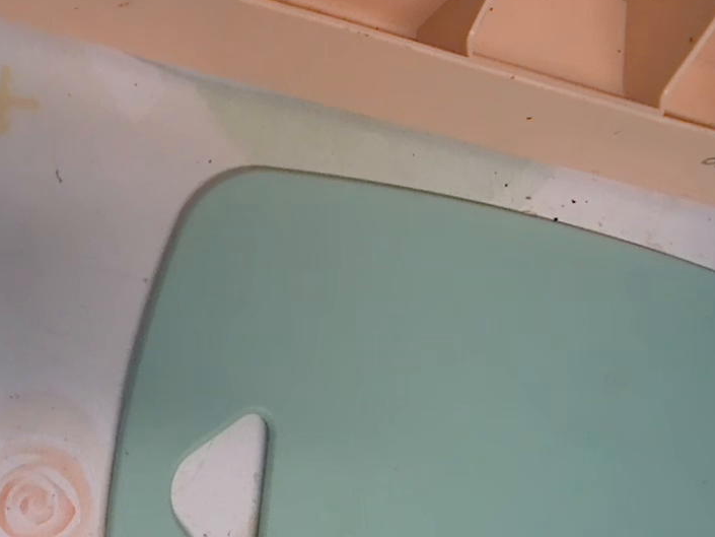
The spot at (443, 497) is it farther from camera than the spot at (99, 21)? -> Yes
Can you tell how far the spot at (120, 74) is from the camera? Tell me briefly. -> 9.6 inches or so.
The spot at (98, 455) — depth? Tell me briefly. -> 8.5 inches from the camera.
